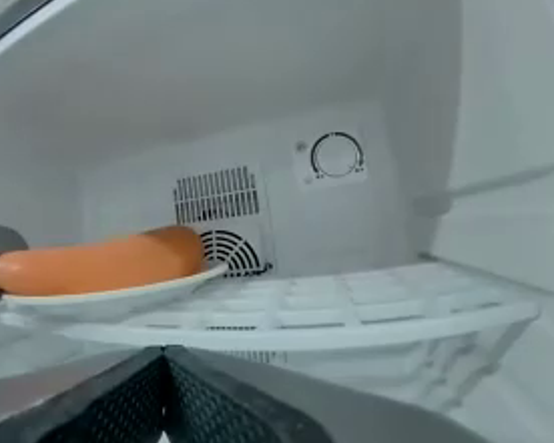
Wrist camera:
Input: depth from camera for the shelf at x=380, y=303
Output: The photo places the shelf at x=380, y=303 at a depth of 14.1 cm.
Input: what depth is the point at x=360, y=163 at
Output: The point at x=360, y=163 is at a depth of 27.7 cm.
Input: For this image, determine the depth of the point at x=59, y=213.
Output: The photo places the point at x=59, y=213 at a depth of 27.5 cm.
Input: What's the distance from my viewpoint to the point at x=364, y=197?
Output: Looking through the camera, the point at x=364, y=197 is about 27.8 cm away.
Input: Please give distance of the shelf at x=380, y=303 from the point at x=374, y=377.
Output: Straight-line distance, the shelf at x=380, y=303 to the point at x=374, y=377: 18.4 cm.
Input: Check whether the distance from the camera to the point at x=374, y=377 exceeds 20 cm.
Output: Yes
